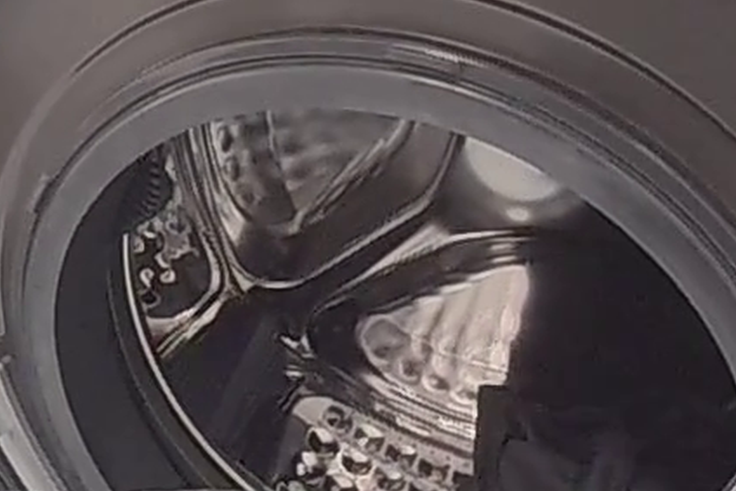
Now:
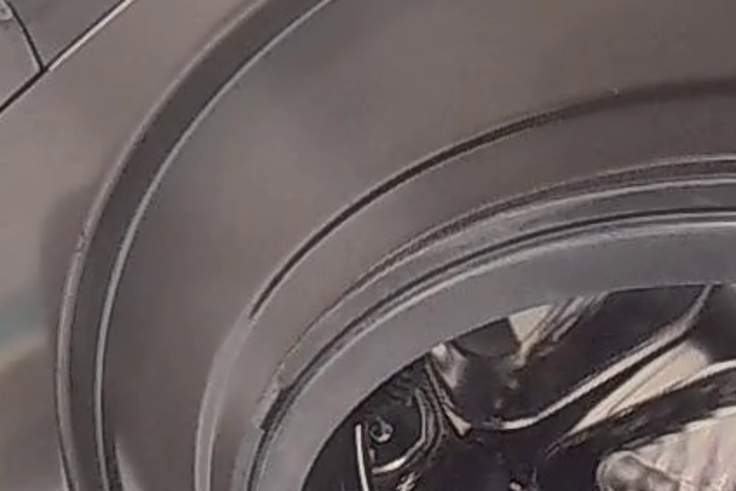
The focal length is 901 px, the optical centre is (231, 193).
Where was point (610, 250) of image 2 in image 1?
[281, 82]
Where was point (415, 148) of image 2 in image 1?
[142, 6]
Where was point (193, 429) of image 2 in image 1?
out of view
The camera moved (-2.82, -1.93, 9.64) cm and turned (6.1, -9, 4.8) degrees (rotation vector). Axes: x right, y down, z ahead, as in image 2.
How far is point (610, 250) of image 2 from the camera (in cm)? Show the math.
Match in image 1: (281, 82)
Lens distortion: too large to triangulate
Estimated depth ≈ 17.8 cm
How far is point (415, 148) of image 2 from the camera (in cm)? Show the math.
Match in image 1: (142, 6)
Lens distortion: small
Corrected for the turn = (142, 6) rotated by (-6.1, 9, -4.8) degrees = (273, 107)
Parallax in x = 273 - 415 = -142 px
Pixels from centre = 273 - 231 = 42 px
Depth = (focal length · move right - pixels from centre · move ahead) / parallax = (901 · (-2.82) - 42 · 9.64) / (-142) = (-2540.82 - 404.88) / (-142) = -2945.7 / (-142) = 20.7 cm
